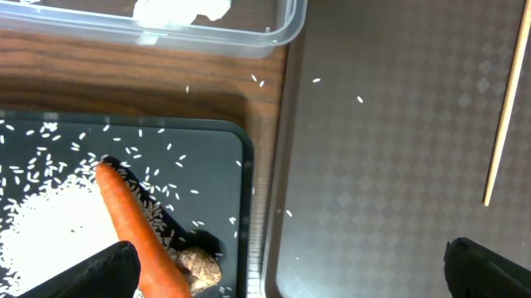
the carrot at (163,282) offset from gripper (L/R) (mm; positive means right)	-97
left or right from the jaws to the black tray at (404,44)	right
TCP line-up move for the chopstick at (525,37) (mm; positive means right and down)	232, -26
